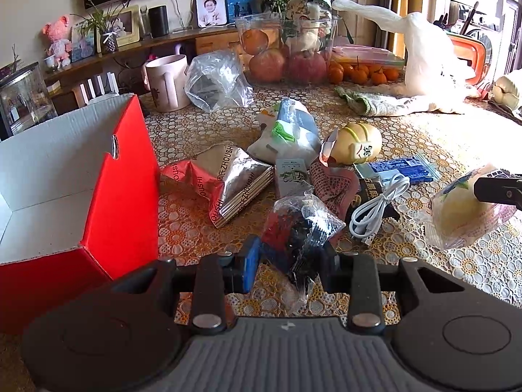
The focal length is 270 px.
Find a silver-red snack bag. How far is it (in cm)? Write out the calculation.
Location: (222, 174)
Endpoints: (200, 153), (249, 202)
Apparent size = √((249 − 200)² + (202 − 153)²) = 69 px
Physical size ≈ 7.3 cm
Distance = focal length × physical size / apparent size = 270 × 7.3 / 69 = 28.6 cm
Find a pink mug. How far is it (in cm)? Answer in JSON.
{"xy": [166, 72], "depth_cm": 41.7}
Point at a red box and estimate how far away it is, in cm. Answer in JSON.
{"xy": [79, 215], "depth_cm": 25.4}
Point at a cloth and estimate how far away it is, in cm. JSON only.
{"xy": [369, 105], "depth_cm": 42.3}
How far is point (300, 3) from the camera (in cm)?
50.4
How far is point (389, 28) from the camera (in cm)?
45.1
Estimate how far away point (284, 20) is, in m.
0.507
